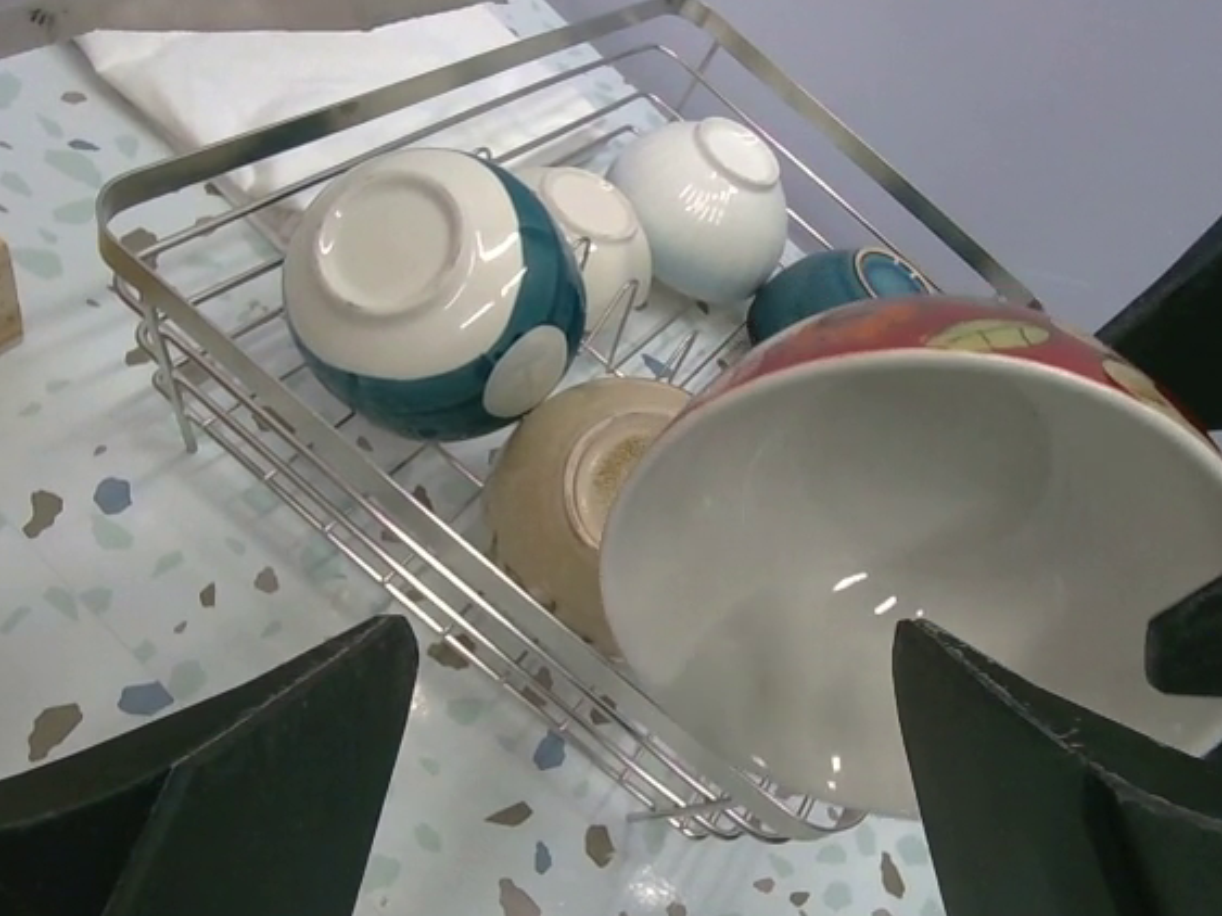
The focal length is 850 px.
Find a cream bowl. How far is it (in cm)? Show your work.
Position in the image: (433, 289)
Edge pixels: (367, 164), (499, 428)
Size in the image = √((499 − 367)² + (428 − 164)²) = 295 px
Physical size ≈ 10.5 cm
Distance = focal length × physical size ÷ size in the image = 850 × 10.5 ÷ 295 = 30.3 cm
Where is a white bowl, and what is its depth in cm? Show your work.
Position in the image: (702, 181)
Edge pixels: (671, 125), (752, 293)
Size in the image = √((752 − 671)² + (293 − 125)²) = 187 px
Physical size ≈ 10.5 cm
Distance = focal length × physical size ÷ size in the image = 850 × 10.5 ÷ 187 = 47.7 cm
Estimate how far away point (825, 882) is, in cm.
37.5
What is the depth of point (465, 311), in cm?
29.4
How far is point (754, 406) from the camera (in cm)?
14.1
